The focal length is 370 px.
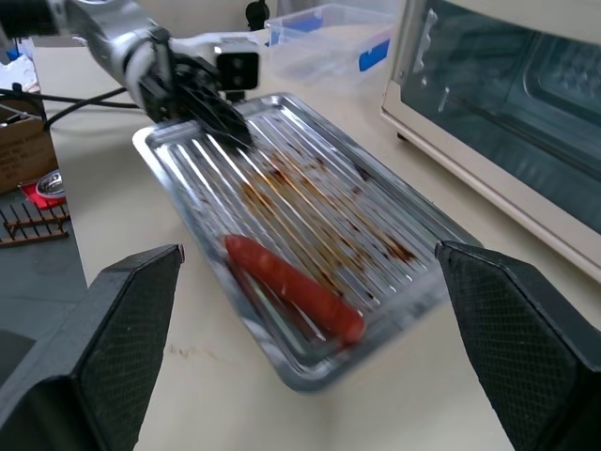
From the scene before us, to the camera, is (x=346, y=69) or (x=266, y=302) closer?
(x=266, y=302)

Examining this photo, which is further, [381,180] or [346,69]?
[346,69]

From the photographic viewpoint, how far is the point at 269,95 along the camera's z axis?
33.9cm

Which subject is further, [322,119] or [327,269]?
[322,119]

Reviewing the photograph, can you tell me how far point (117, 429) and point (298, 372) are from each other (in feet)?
0.397

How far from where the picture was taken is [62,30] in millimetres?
320

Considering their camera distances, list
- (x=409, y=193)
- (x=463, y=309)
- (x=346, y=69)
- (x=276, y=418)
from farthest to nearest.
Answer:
(x=346, y=69) → (x=409, y=193) → (x=276, y=418) → (x=463, y=309)

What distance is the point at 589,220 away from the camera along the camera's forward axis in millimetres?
259

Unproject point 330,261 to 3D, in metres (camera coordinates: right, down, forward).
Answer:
(0.022, 0.024, 0.242)

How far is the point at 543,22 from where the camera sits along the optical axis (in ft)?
0.946

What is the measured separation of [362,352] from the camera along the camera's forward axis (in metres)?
0.188

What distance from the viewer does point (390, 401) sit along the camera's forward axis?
19.9 cm

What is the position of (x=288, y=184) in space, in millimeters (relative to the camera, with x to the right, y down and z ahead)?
(-5, -31, 282)

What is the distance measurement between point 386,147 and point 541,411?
0.387 metres

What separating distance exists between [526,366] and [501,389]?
0.033ft

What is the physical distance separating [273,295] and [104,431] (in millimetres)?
149

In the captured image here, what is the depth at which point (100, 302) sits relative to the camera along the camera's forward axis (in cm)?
6.6

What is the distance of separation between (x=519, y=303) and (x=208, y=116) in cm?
26.7

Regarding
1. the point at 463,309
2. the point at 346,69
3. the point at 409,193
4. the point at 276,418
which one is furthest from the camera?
the point at 346,69

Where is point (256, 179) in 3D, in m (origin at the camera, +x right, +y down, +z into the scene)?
(-0.029, -0.034, 0.280)

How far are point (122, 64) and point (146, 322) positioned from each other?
288mm

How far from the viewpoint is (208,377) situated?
212 millimetres

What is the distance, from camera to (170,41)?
0.923 ft
